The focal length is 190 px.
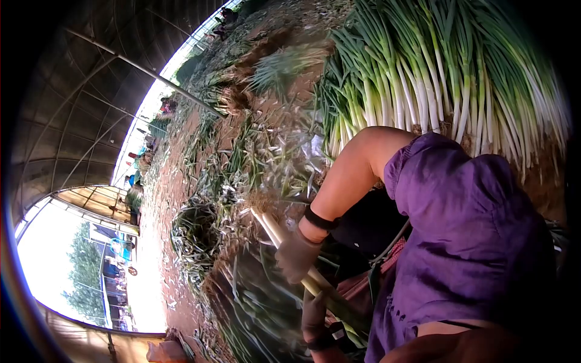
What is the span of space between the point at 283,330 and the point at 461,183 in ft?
2.41

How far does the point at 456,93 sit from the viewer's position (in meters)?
0.46

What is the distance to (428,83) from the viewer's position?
50.5 cm

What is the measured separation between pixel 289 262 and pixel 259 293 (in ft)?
1.51

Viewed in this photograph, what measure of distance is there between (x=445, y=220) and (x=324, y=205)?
8.49 inches

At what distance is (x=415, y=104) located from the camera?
596mm

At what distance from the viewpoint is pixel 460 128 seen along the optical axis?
497 mm

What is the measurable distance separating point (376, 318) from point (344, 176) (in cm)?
32.9

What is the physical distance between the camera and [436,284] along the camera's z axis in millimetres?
147

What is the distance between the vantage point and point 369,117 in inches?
31.09

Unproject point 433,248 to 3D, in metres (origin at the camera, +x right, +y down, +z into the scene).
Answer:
(0.177, 0.083, 0.178)

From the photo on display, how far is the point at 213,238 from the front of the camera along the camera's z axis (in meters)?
1.87

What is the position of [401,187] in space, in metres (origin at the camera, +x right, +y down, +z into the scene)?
(0.128, 0.005, 0.197)

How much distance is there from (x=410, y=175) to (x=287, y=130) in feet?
5.16

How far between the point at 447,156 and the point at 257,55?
3150mm

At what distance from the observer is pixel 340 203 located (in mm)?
315

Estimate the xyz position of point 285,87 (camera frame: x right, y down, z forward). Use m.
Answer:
(-0.109, -1.117, 1.978)

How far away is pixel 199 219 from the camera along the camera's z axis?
204.2 centimetres
